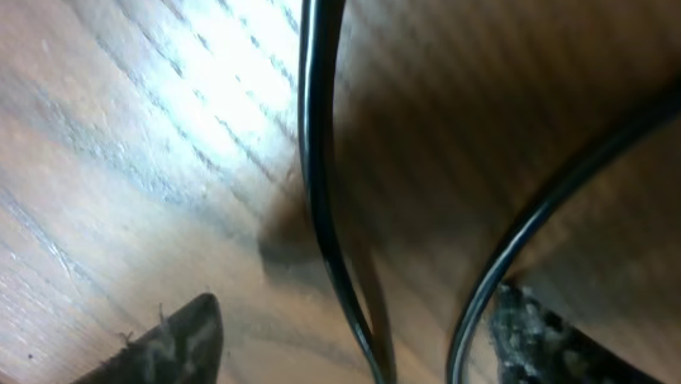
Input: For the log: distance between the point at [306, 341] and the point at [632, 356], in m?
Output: 0.083 m
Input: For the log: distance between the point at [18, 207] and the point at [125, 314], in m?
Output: 0.047 m
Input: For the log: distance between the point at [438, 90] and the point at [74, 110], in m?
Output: 0.080 m
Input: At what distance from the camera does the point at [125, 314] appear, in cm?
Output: 13.9 cm
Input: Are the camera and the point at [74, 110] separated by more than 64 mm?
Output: yes
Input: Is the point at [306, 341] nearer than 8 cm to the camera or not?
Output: no
